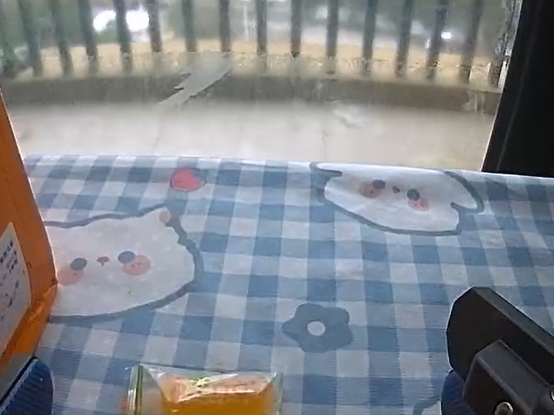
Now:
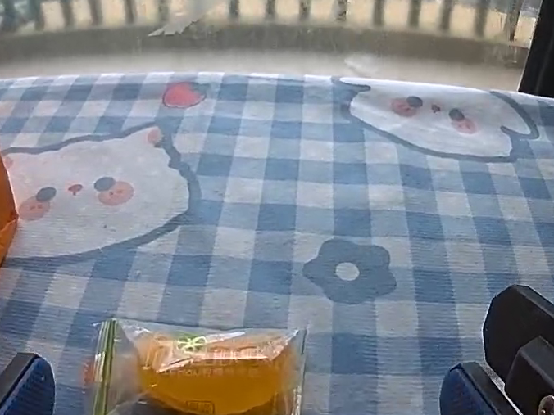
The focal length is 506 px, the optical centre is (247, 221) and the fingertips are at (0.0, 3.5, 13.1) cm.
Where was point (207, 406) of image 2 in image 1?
out of view
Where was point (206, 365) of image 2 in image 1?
[211, 397]
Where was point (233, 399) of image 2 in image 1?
out of view
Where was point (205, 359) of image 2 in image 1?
[211, 393]
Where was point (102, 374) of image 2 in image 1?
[134, 405]
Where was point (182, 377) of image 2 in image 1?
[194, 406]
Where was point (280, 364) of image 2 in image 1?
[264, 396]
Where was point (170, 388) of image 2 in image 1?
[186, 413]
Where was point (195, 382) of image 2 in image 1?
[203, 409]
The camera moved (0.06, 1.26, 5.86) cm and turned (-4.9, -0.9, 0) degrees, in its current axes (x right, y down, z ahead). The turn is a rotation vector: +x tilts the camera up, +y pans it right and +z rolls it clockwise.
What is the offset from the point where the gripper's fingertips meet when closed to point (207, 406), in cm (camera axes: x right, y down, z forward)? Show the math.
Same point in image 1: out of view, so can't triangulate
Estimated depth ~ 13.1 cm
Right of the camera ~ -1.1 cm
Down from the camera ~ 5.0 cm
Offset = (right, down, depth) - fingertips = (-1.1, 5.0, 13.1) - (0.0, 3.5, 13.1) = (-1.1, 1.5, 0.0) cm
Is that point where the fingertips would close? maybe
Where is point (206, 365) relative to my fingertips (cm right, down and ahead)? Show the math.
Same point in image 1: (211, 397)
Lens distortion: too large to triangulate
Estimated depth ~ 13.2 cm
Right of the camera = (x - centre x) * depth / focal length = (206 - 247) * 13.2 / 506 = -1.1 cm
Down from the camera = (y - centre y) * depth / focal length = (365 - 221) * 13.2 / 506 = 3.8 cm
Offset = (right, down, depth) - fingertips = (-1.1, 3.8, 13.2) - (0.0, 3.5, 13.1) = (-1.1, 0.3, 0.1) cm
Is that point where the fingertips would close? yes
